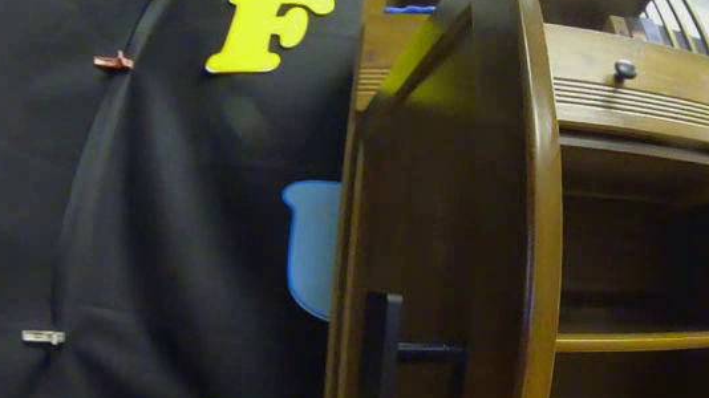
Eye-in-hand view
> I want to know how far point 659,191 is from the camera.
about 539 mm
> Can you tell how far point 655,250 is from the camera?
about 649 mm
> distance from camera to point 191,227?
about 835 mm
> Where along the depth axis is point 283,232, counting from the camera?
about 848 mm
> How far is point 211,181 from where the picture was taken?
about 874 mm
